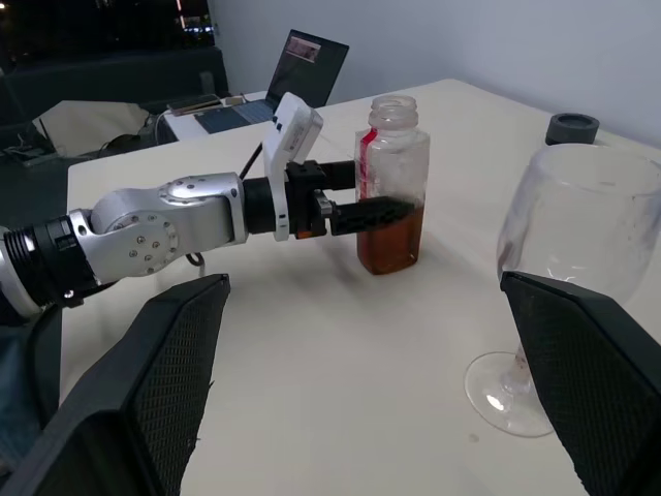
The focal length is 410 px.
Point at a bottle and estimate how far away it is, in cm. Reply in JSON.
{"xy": [394, 149], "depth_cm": 31.0}
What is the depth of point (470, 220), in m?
0.441
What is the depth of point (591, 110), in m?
0.613
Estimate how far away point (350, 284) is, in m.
0.375
